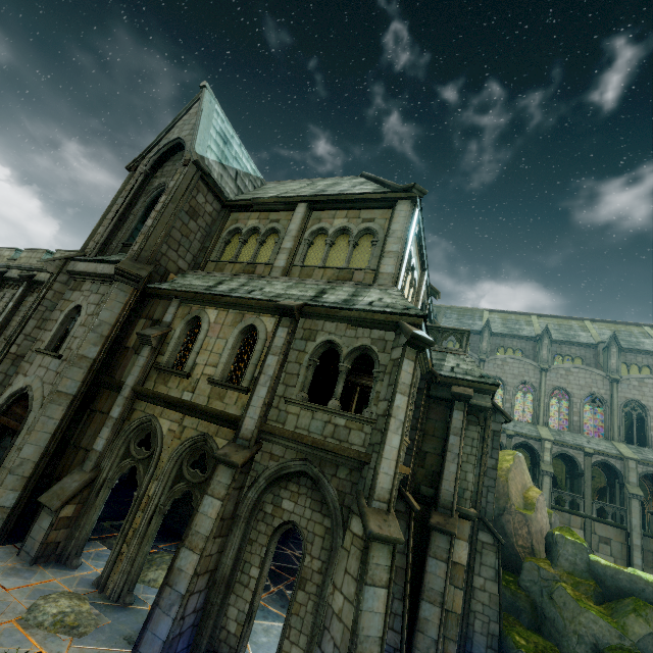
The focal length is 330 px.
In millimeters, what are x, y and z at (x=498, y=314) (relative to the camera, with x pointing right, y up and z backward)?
(24699, 1686, -46906)

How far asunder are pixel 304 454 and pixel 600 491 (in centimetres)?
5532

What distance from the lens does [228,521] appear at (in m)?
7.67

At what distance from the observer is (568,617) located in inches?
390

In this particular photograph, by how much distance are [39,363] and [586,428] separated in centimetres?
5830

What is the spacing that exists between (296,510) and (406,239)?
8910 mm

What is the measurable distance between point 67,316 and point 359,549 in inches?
501

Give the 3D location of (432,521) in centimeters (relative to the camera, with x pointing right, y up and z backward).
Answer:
(327, -605, -1010)

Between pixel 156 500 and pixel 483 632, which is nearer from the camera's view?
pixel 156 500

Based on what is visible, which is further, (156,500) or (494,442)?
(494,442)

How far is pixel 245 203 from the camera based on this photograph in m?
14.8

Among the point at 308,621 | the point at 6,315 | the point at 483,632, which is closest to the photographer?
the point at 308,621

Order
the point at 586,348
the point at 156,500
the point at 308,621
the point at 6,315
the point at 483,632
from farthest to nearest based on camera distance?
1. the point at 586,348
2. the point at 6,315
3. the point at 483,632
4. the point at 156,500
5. the point at 308,621

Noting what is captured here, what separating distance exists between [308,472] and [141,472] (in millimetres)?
5168

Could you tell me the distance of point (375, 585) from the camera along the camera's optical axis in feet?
20.0

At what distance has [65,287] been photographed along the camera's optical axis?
507 inches

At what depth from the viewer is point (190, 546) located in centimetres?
717

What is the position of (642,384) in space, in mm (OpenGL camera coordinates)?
(31010, -5661, -32062)

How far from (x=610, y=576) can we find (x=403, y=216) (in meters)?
13.6

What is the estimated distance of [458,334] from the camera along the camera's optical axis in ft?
46.1

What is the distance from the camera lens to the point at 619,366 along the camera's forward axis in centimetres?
3300

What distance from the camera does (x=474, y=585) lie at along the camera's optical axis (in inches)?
432
